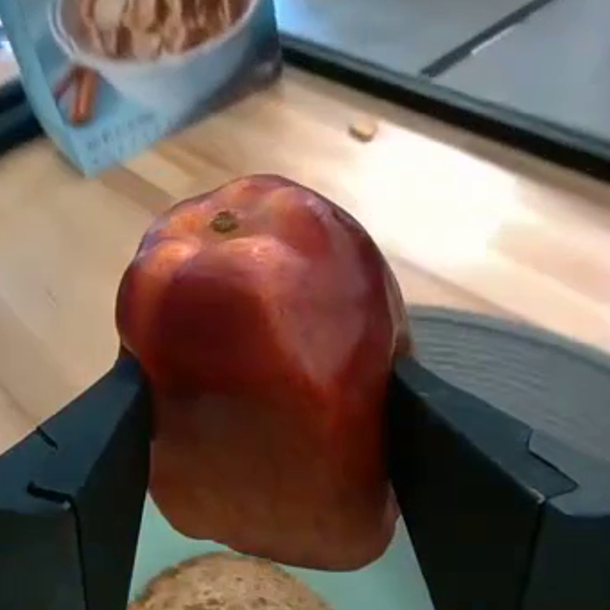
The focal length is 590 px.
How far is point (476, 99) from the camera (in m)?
0.422
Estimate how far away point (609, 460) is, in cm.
25.2
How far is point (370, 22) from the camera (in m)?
2.397
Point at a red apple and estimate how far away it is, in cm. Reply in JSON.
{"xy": [266, 368], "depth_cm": 8.9}
